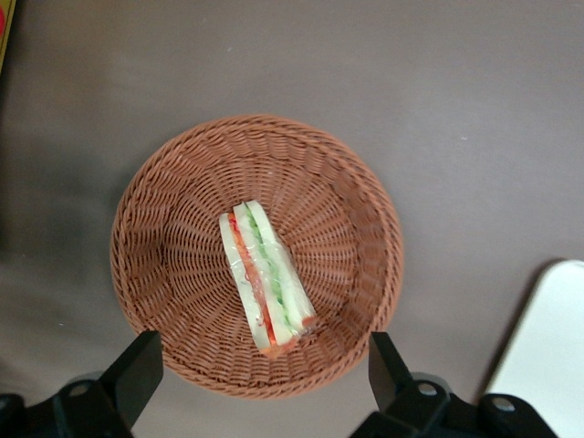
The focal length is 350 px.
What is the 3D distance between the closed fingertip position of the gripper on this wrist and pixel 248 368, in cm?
25.7

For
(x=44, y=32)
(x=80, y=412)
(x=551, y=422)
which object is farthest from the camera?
(x=551, y=422)

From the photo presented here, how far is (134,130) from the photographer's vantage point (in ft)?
1.27

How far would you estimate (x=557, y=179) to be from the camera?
0.38 meters

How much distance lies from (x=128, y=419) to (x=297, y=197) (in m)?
0.28

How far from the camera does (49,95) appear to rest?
382 mm

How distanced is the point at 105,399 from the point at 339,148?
10.88 inches

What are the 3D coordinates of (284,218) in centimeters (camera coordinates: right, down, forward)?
(-1.1, -0.6, 38.1)

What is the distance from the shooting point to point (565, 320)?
40.5cm

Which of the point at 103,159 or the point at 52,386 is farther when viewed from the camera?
the point at 52,386

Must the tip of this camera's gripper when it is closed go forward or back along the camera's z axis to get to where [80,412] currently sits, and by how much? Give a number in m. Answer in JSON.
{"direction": "back", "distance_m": 0.070}

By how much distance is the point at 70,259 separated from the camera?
41.3 cm

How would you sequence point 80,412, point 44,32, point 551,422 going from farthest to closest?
point 551,422, point 44,32, point 80,412

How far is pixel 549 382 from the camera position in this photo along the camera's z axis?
418 mm

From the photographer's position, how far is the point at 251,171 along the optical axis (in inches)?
14.90

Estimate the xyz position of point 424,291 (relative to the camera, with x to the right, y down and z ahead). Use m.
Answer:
(0.151, 0.079, 0.409)

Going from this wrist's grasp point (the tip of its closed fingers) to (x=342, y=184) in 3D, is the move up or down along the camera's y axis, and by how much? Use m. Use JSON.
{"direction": "up", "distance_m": 0.092}

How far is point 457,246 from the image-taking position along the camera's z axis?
399 millimetres

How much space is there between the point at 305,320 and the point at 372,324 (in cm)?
9.0

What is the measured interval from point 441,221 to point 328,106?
178mm

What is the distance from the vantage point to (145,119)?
1.260ft

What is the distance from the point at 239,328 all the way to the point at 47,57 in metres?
0.36

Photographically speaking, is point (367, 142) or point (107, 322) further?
point (107, 322)

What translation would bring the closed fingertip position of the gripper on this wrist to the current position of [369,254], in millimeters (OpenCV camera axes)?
(91, -20, 210)

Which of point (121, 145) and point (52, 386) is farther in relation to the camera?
point (52, 386)

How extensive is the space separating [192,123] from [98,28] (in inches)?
5.35

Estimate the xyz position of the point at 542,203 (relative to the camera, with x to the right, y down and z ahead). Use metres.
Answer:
(0.274, -0.023, 0.389)
